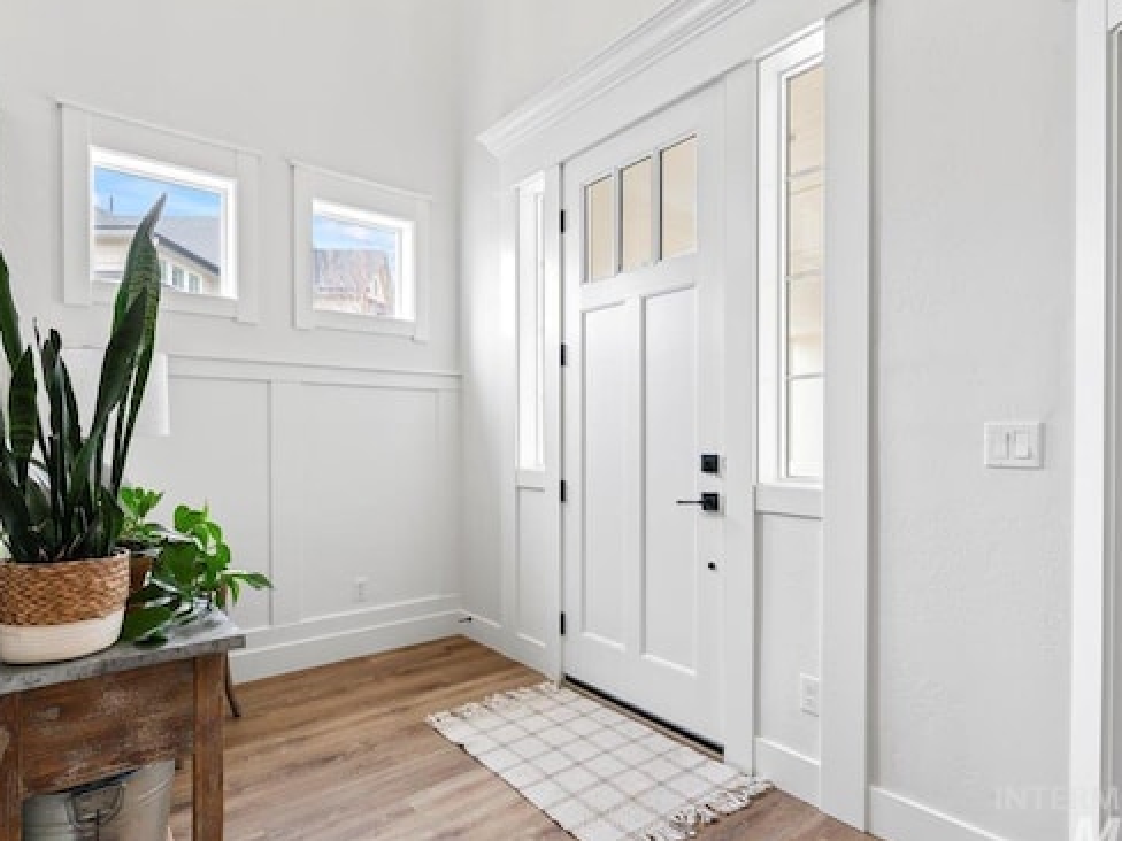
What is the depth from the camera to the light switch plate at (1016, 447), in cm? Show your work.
Opposite edges: (983, 445), (1042, 445)
Real size across the line of sight ≈ 15.0 cm
Apparent size = 1042 − 983 = 59 px
Focal length ≈ 670 px
Distance = focal length × real size ÷ apparent size = 670 × 15.0 ÷ 59 = 170.3 cm
